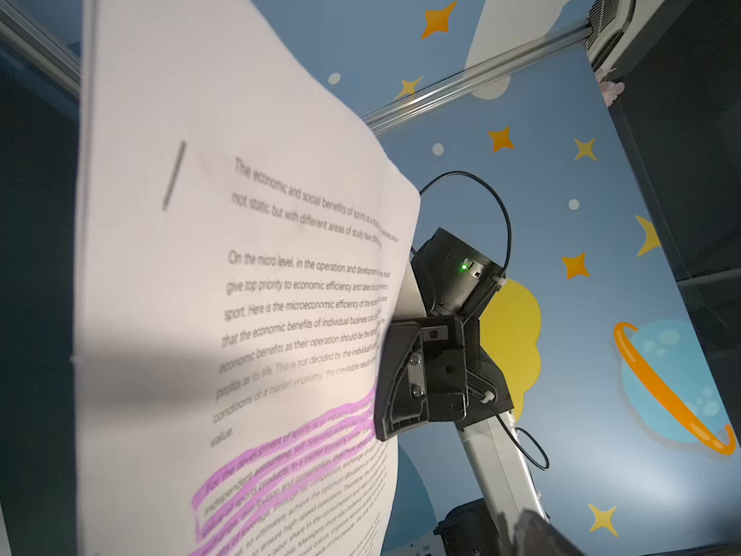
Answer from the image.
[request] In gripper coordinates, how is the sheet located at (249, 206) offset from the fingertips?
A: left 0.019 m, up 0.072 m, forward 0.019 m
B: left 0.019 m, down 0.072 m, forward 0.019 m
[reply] A
